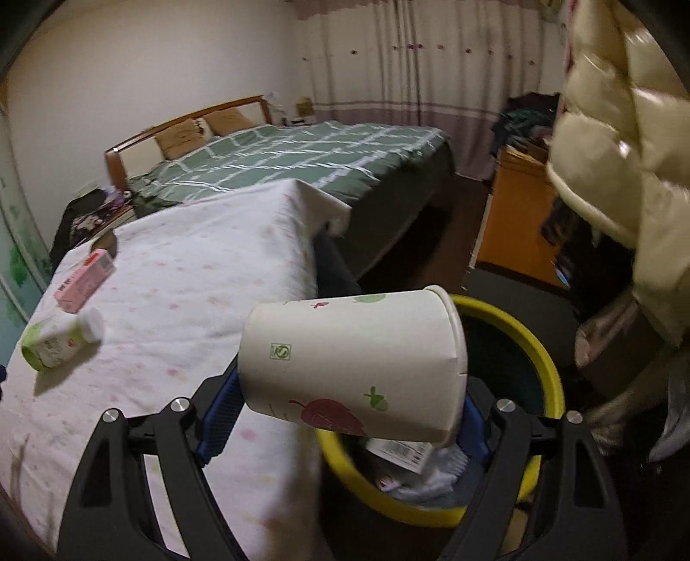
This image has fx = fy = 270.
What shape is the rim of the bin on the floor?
Round, like a ring.
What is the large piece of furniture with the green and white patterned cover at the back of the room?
It is a bed.
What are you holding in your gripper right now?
I'm holding a white paper cup with printed red and green designs.
Which is the more faraway one, the white paper cup seen at (354, 367) or the yellow-rimmed trash bin seen at (548, 380)?
The yellow-rimmed trash bin.
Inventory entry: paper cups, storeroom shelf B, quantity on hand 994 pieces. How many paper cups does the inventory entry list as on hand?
The entry lists 994 pieces on hand.
